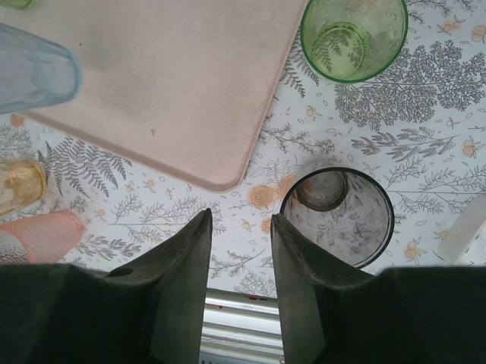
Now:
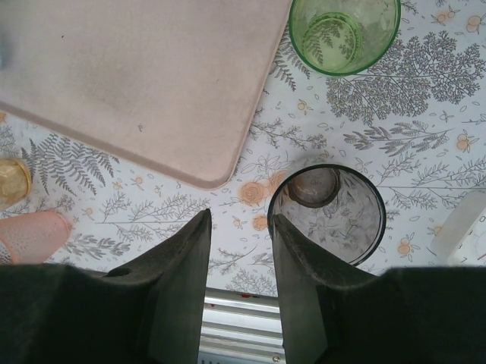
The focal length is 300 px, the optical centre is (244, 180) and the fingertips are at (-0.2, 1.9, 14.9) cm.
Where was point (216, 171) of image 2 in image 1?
[226, 175]
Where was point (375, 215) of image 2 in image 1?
[383, 219]
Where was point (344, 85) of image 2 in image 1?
[352, 92]
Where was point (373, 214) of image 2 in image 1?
[382, 217]
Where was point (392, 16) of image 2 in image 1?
[400, 26]
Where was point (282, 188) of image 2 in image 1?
[292, 192]
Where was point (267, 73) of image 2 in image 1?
[277, 80]
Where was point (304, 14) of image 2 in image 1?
[313, 24]
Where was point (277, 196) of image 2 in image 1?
[287, 200]
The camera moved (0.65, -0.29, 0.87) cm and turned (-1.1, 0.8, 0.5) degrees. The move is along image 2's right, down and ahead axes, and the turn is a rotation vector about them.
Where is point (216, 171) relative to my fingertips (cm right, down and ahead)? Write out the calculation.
In image 1: (226, 175)
Lens distortion: small
Without the rotation = (226, 175) rotated by (1.1, -0.8, -0.5) degrees = (222, 169)
Parallax in x = 222 - 216 = 6 px, too small to triangulate
Depth ≈ 36.0 cm
Right of the camera = (x - centre x) · depth / focal length = (216 - 244) · 36.0 / 300 = -3.4 cm
Down from the camera = (y - centre y) · depth / focal length = (171 - 180) · 36.0 / 300 = -1.1 cm
From the fingertips = (right, down, depth) - fingertips = (-3.4, -1.1, 36.0) - (-0.2, 1.9, 14.9) = (-3.2, -3.0, 21.1) cm
Between the fingers? no
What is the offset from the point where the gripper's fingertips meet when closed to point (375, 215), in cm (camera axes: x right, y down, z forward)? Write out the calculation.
In image 1: (383, 219)
Lens distortion: small
Without the rotation = (383, 219) rotated by (1.1, -0.8, -0.5) degrees = (378, 212)
Parallax in x = 378 - 375 = 3 px, too small to triangulate
Depth ≈ 22.0 cm
Right of the camera = (x - centre x) · depth / focal length = (375 - 244) · 22.0 / 300 = 9.6 cm
Down from the camera = (y - centre y) · depth / focal length = (215 - 180) · 22.0 / 300 = 2.6 cm
From the fingertips = (right, down, depth) - fingertips = (9.6, 2.6, 22.0) - (-0.2, 1.9, 14.9) = (9.8, 0.7, 7.1) cm
Between the fingers? no
